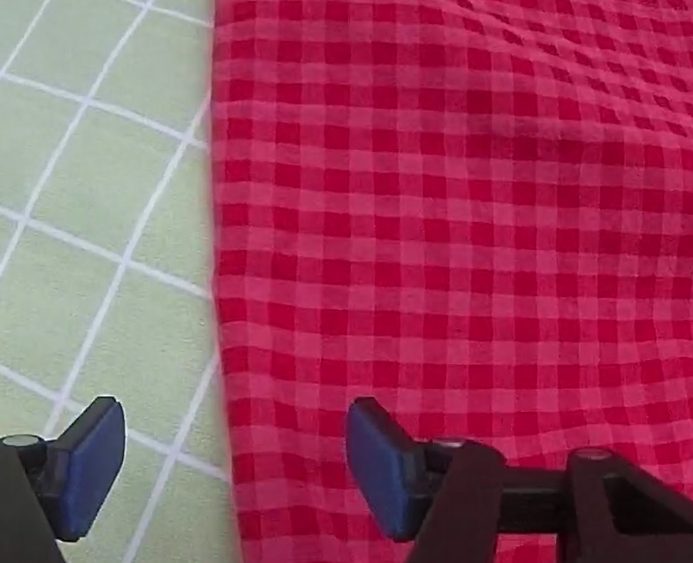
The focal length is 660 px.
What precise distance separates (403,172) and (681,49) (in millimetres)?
147

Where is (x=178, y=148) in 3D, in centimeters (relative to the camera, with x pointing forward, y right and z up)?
(20.9, -5.4, 4.4)

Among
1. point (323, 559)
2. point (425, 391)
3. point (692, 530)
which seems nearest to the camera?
point (692, 530)

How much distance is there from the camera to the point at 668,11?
9.97 inches

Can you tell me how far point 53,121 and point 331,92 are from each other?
96mm

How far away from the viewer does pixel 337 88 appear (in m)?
0.216

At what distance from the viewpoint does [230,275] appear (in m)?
0.196

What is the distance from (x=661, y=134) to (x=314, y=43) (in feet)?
0.423

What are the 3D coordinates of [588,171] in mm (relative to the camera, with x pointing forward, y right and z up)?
(217, 85, 37)

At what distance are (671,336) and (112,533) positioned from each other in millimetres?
197

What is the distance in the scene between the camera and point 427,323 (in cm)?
20.5

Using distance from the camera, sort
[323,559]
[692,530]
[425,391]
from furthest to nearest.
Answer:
[425,391] > [323,559] > [692,530]

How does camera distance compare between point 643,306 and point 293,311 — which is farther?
point 643,306

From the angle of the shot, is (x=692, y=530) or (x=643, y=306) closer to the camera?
(x=692, y=530)

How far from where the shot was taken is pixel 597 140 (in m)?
0.214

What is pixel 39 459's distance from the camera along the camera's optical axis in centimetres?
9.7

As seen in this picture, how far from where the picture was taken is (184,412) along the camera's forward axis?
18.8 centimetres

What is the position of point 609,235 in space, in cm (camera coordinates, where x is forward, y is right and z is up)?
(22.0, 9.3, 1.5)

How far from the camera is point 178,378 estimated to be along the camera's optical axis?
7.48 inches

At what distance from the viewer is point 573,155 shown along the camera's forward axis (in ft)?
0.709

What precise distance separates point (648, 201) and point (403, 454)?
0.508ft

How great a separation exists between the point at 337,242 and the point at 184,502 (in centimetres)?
9.1

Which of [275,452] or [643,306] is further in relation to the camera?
[643,306]
